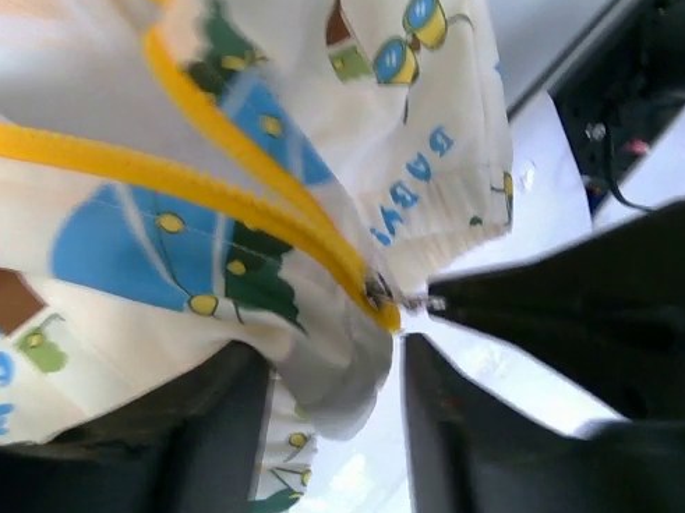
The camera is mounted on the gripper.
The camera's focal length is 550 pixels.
Does the spot at (151, 130) lie farther from the camera than the spot at (244, 371)? Return a boolean.

true

what is distance of the spot at (103, 305) to the camera
No need to be exact.

about 7 inches

Tell me the distance from the camera to the spot at (258, 20). No need to be exact.

about 7 inches

If you stretched a string from the spot at (49, 266) straight to the spot at (151, 130), how long would it be? No need to be exact.

about 4 inches

How much distance lies between the spot at (548, 266) and the spot at (394, 112), point to point? No need to be exact.

about 5 inches

At what distance from the camera does the spot at (394, 112) appear? No need to be exact.

about 9 inches

So is the spot at (548, 266) further from the camera than 10 inches, would you say? Return a boolean.

false

Checking: how far is the spot at (49, 266) from my camera right now? No need to be exact.

about 5 inches

